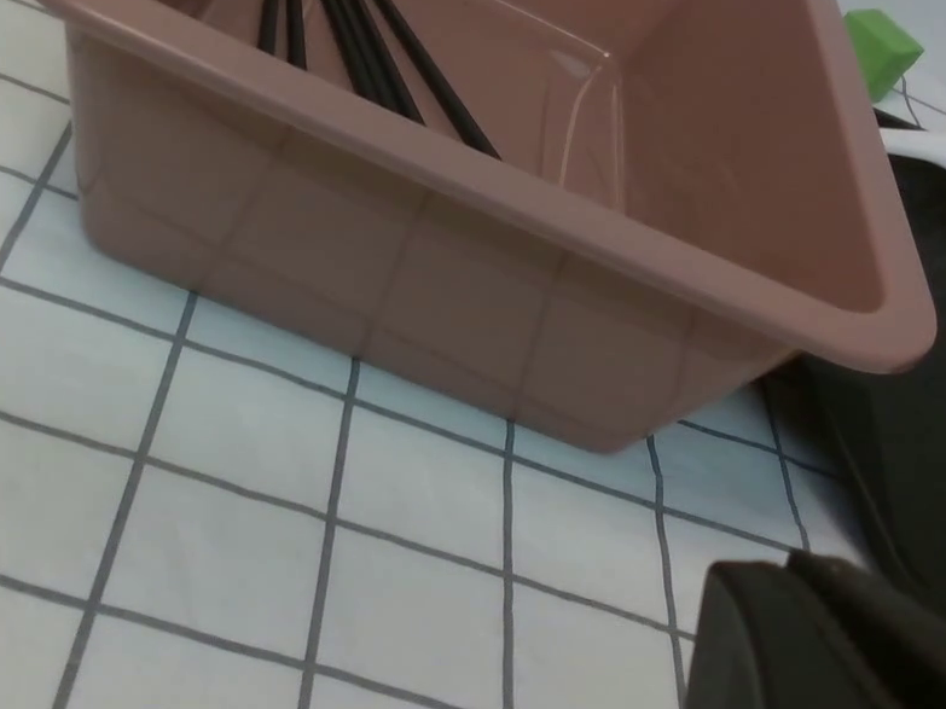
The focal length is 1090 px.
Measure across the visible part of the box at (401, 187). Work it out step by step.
Real span ≈ 21.4 cm
Edges: (79, 187), (897, 187)
Span in pixels = 897 − 79 = 818 px
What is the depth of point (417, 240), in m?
0.25
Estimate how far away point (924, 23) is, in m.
0.61
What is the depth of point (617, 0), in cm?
46.7
